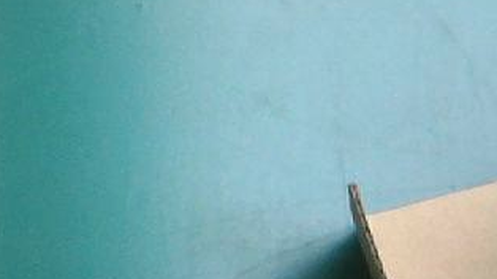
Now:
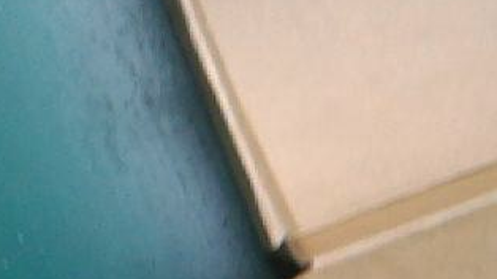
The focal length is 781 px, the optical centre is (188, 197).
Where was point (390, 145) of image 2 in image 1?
out of view
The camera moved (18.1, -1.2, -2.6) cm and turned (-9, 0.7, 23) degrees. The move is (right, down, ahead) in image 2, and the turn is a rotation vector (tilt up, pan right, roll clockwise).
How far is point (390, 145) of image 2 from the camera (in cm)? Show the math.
Match in image 1: out of view, so can't triangulate
Depth ≈ 34.3 cm
